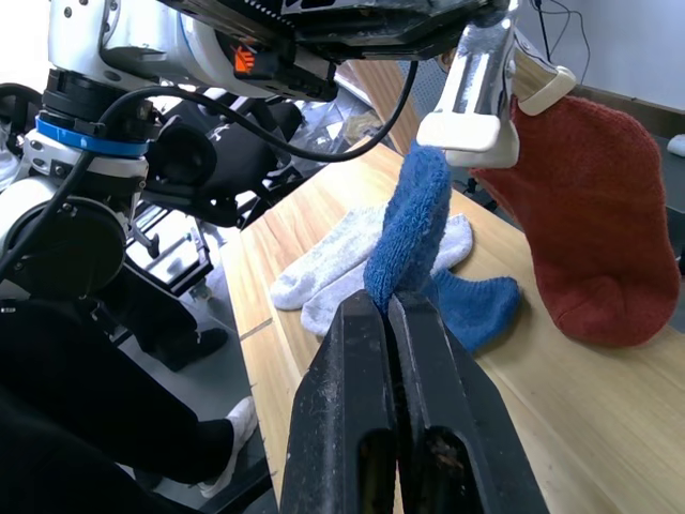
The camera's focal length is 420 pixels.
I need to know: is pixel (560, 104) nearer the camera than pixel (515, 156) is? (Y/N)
N
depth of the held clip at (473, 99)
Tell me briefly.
11.5 cm or so.
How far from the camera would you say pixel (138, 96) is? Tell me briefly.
Close to 23.5 cm.
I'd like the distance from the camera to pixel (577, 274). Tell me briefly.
27.6 cm from the camera.
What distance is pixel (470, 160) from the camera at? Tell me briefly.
About 12.0 cm.
